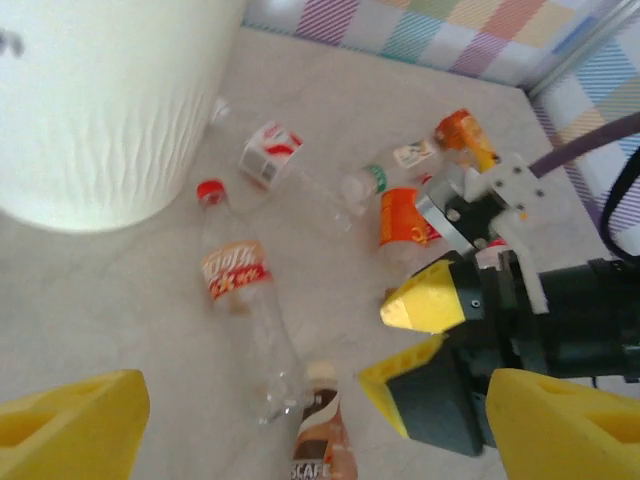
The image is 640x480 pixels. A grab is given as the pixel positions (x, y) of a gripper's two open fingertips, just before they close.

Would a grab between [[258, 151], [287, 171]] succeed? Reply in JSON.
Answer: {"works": false, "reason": "too_narrow"}

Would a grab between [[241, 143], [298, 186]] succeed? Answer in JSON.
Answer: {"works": true}

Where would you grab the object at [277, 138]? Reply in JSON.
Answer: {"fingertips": [[238, 141], [306, 176]]}

